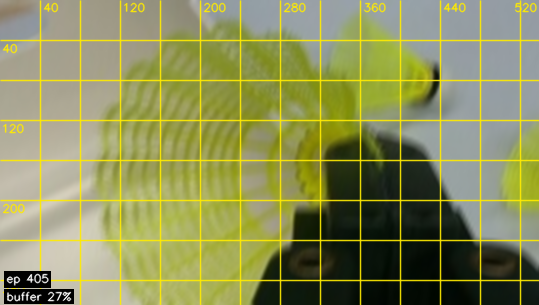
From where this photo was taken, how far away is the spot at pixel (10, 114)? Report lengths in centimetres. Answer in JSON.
{"estimate_cm": 29.0}
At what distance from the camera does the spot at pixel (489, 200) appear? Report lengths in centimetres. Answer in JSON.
{"estimate_cm": 32.3}
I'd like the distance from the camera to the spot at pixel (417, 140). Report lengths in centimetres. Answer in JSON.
{"estimate_cm": 34.3}
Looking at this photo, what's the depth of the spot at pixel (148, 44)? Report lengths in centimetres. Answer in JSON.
{"estimate_cm": 28.2}
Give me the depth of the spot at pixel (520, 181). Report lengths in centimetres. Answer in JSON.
{"estimate_cm": 32.2}
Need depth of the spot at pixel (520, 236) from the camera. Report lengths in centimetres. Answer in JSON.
{"estimate_cm": 31.2}
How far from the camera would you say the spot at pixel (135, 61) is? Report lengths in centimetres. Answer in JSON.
{"estimate_cm": 29.6}
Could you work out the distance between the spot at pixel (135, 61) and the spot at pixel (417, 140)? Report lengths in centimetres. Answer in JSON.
{"estimate_cm": 18.0}
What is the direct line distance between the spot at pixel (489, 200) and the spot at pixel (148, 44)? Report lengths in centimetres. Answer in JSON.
{"estimate_cm": 22.4}
